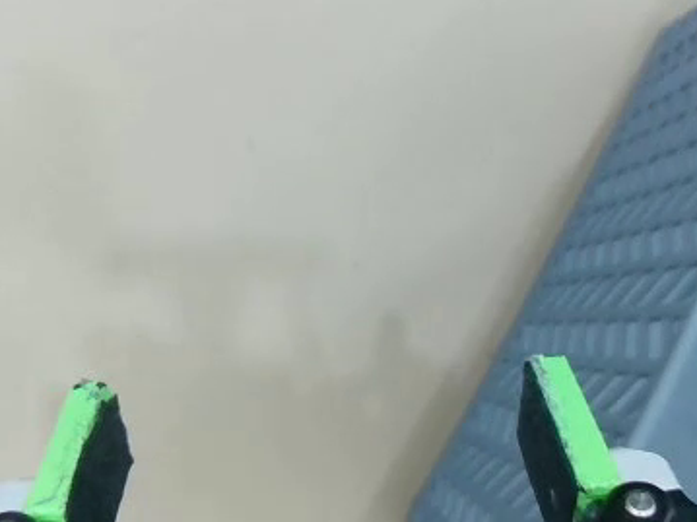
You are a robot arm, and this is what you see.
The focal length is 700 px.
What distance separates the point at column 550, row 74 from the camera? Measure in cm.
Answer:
29.7 cm or so.
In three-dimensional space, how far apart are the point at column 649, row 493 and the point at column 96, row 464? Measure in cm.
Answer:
Approximately 9.0 cm.
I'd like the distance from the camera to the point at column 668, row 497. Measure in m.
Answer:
Maybe 0.093 m.
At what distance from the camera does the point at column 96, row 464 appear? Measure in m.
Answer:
0.115 m, roughly.
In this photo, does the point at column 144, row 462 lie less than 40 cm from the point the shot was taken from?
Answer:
yes
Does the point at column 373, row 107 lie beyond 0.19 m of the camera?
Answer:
yes
